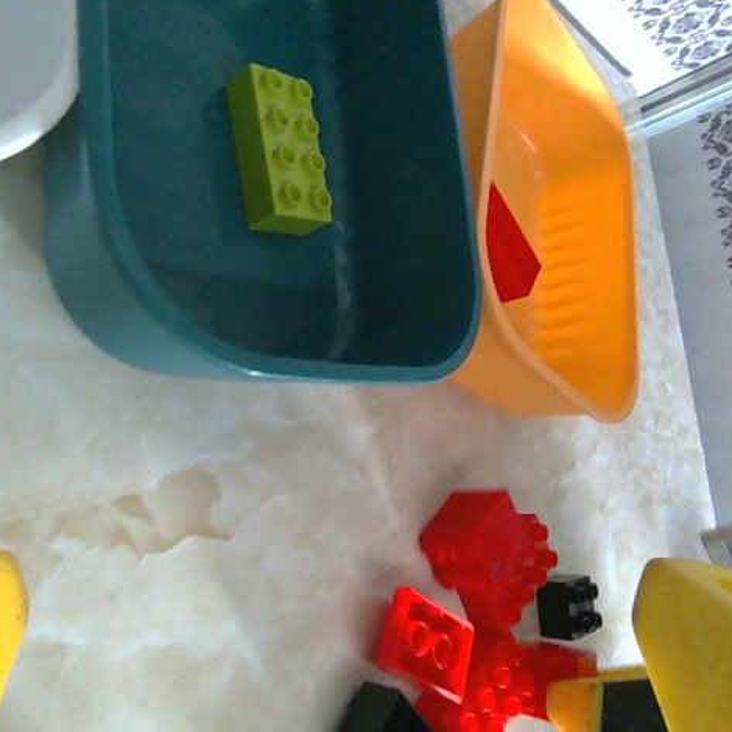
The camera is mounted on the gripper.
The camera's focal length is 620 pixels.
Is the list [the red lego at pixel <425, 642>, the lime green plastic brick at pixel <281, 162>] already sorted by image x from largest to smallest, with x growing rightward?
A) yes
B) no
A) yes
In OpenGL-style texture coordinates with v = 0 at the bottom of the image, which has the greater v, the lime green plastic brick at pixel <281, 162> or the red lego at pixel <425, 642>?
A) the red lego
B) the lime green plastic brick
B) the lime green plastic brick
If someone named the wrong side of the red lego at pixel <425, 642> for the lime green plastic brick at pixel <281, 162> from the camera's view, which side would the error say: right or left?
A) left
B) right
B) right
